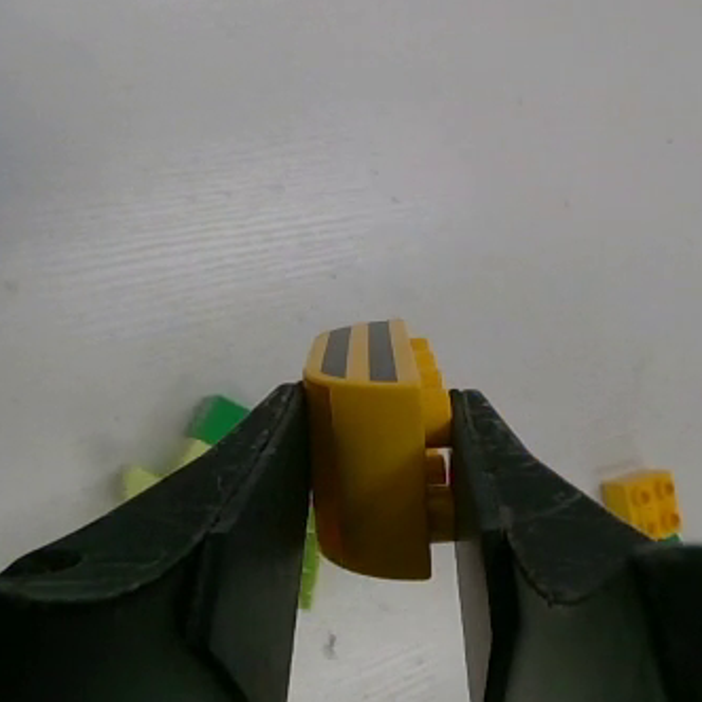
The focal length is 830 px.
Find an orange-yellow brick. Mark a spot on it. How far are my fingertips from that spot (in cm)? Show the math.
Where the fingertips would meet: at (377, 406), depth ≈ 14.9 cm
Orange-yellow brick: at (368, 478), depth ≈ 13.3 cm
Forward = object depth - fingertip depth = 13.3 - 14.9 = -1.6 cm
Right of the fingertips ≈ -0.1 cm
Down from the fingertips ≈ 1.0 cm
Total distance = √(forward² + right² + down²) = √((-1.6)² + (-0.1)² + 1.0²) = 1.9 cm
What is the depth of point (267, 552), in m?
0.08
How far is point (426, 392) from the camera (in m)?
0.13
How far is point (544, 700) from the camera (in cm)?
3.0
